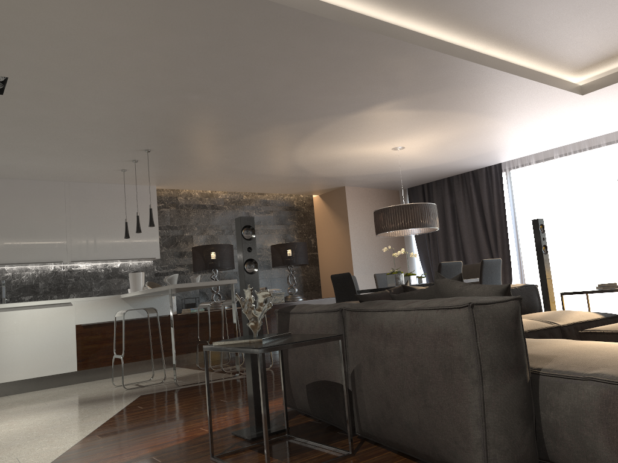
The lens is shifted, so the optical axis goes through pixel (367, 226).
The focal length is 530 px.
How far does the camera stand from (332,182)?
850 centimetres

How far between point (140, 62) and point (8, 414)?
129 inches

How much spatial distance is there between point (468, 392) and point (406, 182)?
7256mm

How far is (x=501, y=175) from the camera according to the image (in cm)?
860

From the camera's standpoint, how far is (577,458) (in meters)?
1.89

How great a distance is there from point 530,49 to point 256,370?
3.51 metres

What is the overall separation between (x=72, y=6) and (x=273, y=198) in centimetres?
613

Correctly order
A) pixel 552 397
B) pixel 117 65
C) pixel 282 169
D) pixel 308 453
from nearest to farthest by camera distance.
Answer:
pixel 552 397 < pixel 308 453 < pixel 117 65 < pixel 282 169

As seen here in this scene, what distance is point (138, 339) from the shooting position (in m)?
6.69

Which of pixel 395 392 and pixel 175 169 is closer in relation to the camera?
pixel 395 392

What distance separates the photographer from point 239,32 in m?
3.45

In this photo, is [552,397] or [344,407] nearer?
[552,397]

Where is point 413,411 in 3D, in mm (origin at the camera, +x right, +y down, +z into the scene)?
(188, 766, 2194)

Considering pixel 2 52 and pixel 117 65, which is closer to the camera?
pixel 2 52

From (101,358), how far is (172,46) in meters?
4.43

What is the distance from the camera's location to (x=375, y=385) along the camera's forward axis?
8.05 ft

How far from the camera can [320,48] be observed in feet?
12.5

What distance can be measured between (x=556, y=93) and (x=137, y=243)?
5.58 m

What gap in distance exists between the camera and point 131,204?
23.7 ft

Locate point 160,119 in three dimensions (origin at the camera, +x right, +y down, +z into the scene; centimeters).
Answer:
(-190, -99, 488)

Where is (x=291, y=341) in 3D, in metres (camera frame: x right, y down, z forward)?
(-0.34, 0.53, 2.42)

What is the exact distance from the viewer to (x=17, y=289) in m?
6.54

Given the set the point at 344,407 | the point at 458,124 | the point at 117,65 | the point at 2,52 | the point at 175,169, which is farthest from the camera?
the point at 175,169
